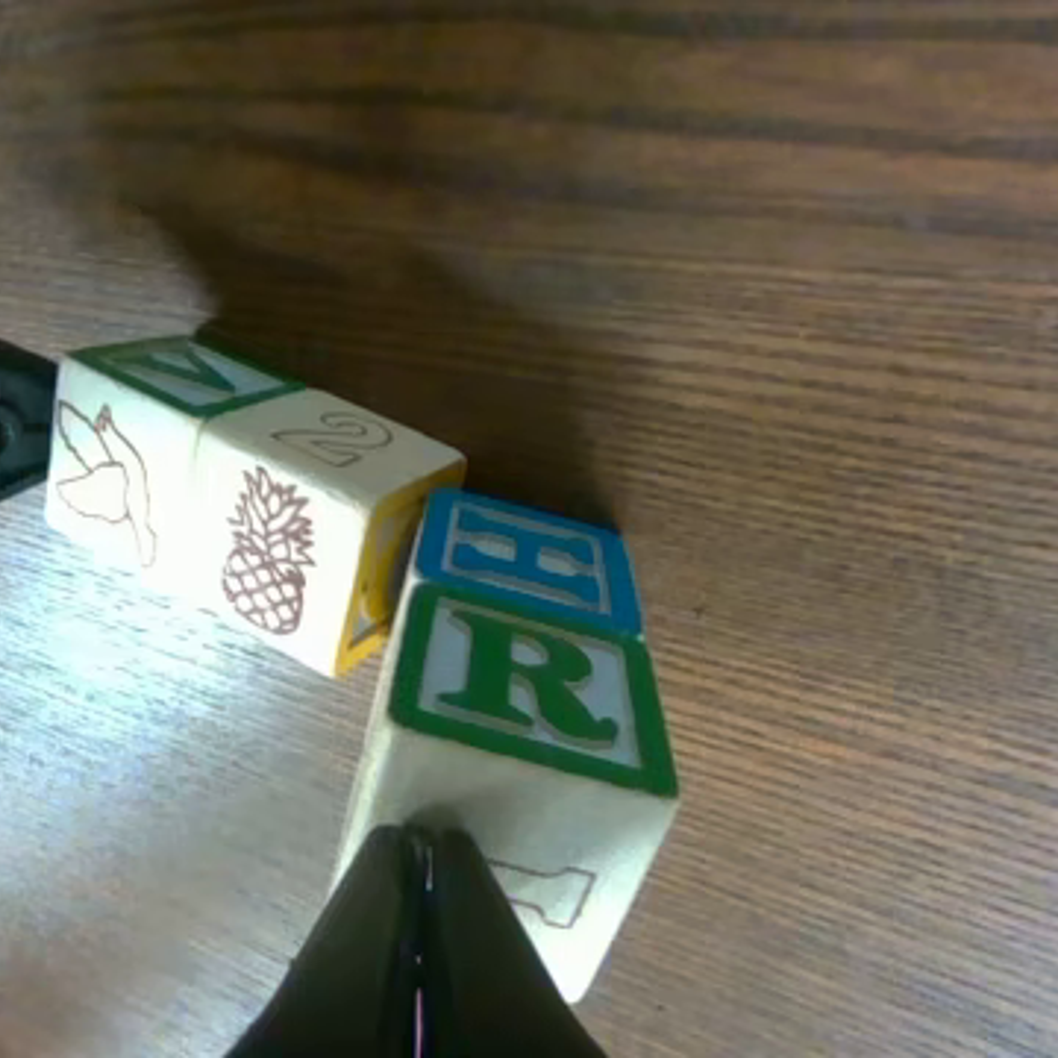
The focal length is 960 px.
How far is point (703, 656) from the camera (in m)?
0.143
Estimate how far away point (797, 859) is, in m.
0.144
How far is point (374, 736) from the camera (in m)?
0.101
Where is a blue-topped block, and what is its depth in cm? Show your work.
Location: (524, 556)
Edge pixels: (420, 529), (633, 586)
Apparent size = √((633 - 420)² + (586 - 529)²) = 220 px
Physical size ≈ 3.0 cm
Depth = focal length · physical size / apparent size = 960 · 3.0 / 220 = 13.1 cm
